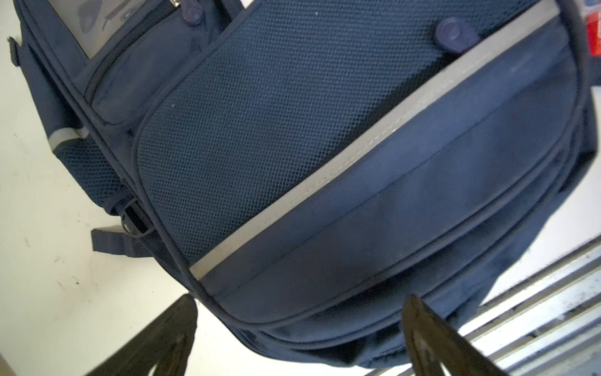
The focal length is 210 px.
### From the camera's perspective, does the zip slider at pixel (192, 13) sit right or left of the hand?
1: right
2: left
2

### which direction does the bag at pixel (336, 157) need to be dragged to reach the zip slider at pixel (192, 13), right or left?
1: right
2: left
2

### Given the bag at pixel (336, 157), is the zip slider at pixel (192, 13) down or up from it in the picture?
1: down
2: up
2

